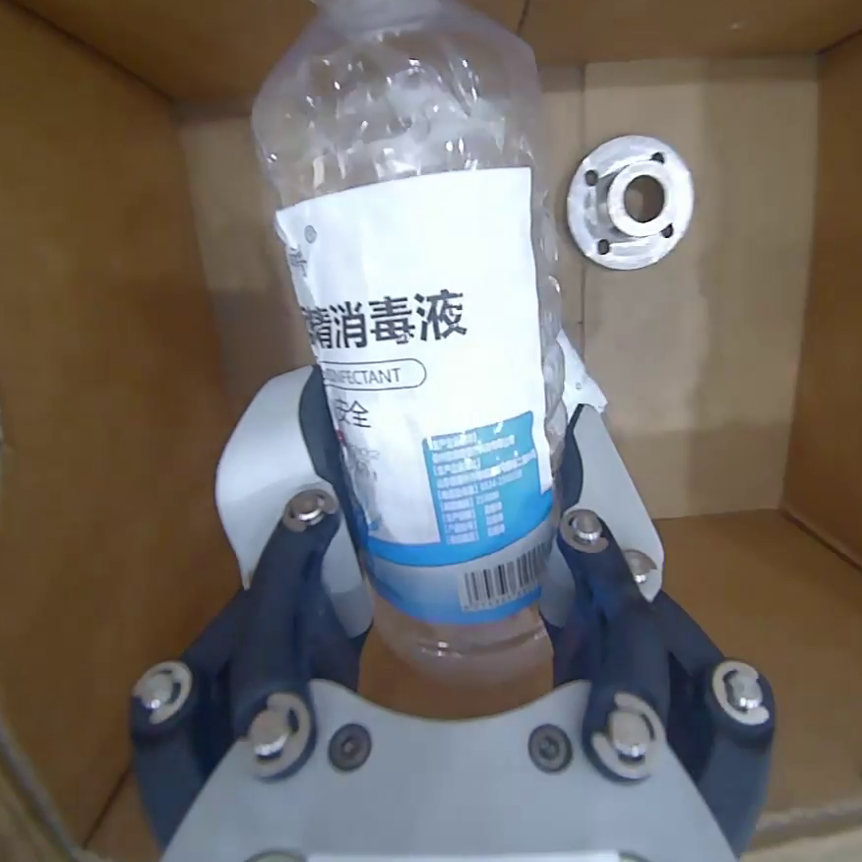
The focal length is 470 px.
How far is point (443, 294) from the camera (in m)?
0.086
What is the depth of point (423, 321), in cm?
8.6
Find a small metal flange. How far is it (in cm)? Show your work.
Pixel: (629, 203)
Endpoints: (630, 135), (630, 270)
Size in the image = 270 - 135 = 135 px
True size: about 5.8 cm
Depth = focal length * true size / size in the image = 470 * 5.8 / 135 = 20.2 cm
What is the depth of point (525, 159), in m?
0.087
